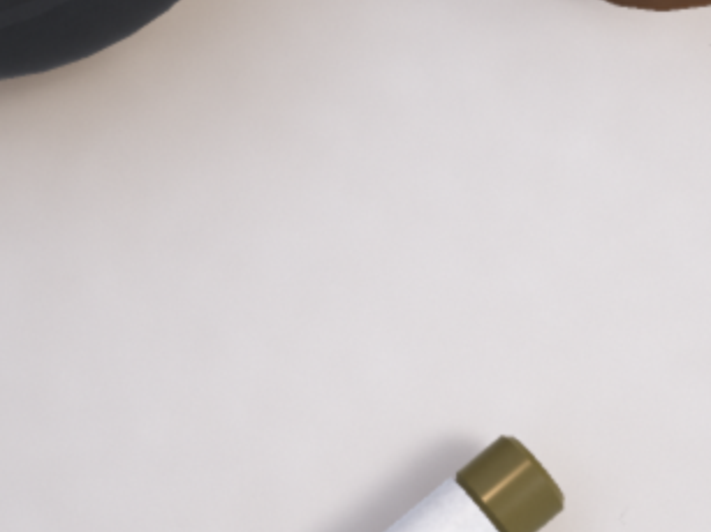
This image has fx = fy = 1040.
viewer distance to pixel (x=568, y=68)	0.166 m
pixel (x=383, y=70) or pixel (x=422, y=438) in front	pixel (x=422, y=438)
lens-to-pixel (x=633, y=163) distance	0.156 m
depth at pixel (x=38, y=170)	0.181 m
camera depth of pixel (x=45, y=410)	0.161 m
